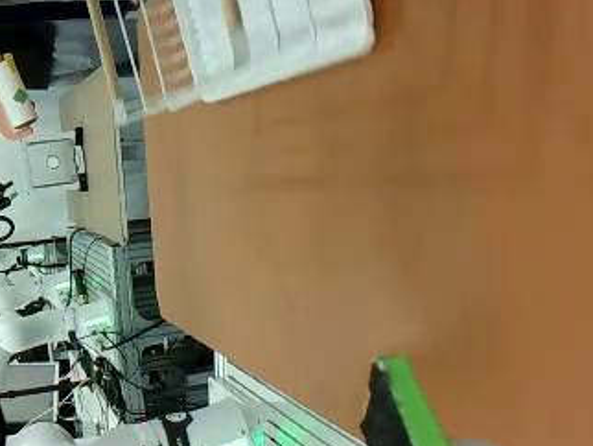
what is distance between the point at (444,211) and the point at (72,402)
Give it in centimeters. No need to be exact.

approx. 256 centimeters

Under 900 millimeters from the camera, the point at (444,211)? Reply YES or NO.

YES

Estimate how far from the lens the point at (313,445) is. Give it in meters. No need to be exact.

approx. 0.95 meters

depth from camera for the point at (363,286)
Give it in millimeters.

approx. 664 millimeters

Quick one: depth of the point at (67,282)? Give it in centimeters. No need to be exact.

approx. 272 centimeters

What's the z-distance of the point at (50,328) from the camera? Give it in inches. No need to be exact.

approx. 97 inches

